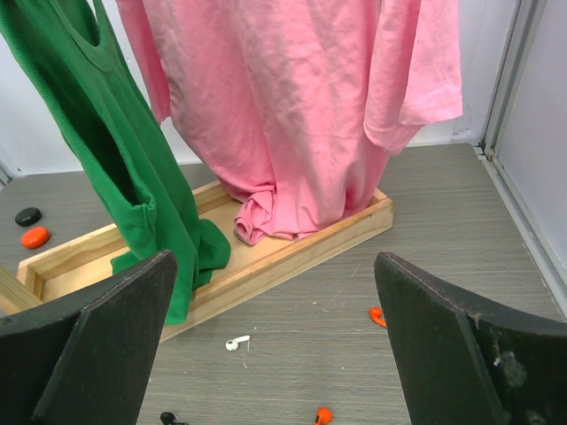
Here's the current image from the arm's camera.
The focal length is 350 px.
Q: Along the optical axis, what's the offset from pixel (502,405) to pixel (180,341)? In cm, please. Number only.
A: 40.1
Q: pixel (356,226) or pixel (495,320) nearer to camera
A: pixel (495,320)
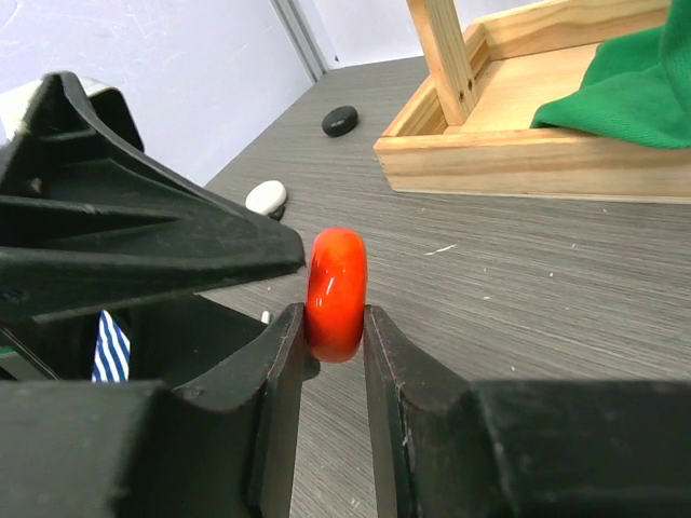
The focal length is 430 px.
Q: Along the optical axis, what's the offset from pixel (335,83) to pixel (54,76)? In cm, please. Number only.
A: -52.7
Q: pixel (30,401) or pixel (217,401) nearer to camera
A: pixel (30,401)
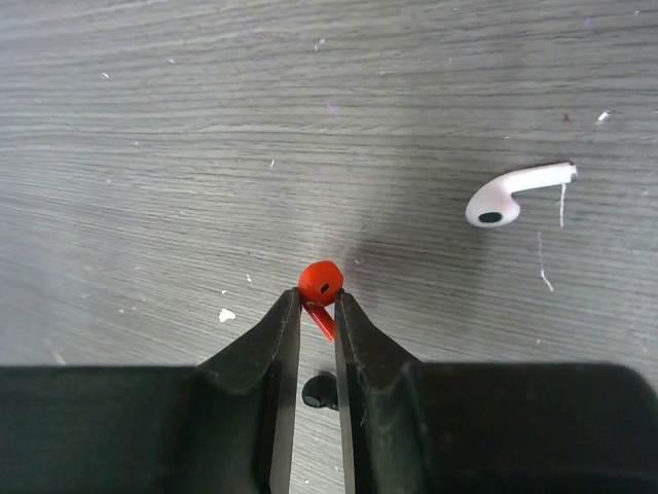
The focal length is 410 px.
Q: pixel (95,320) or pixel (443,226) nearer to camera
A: pixel (443,226)
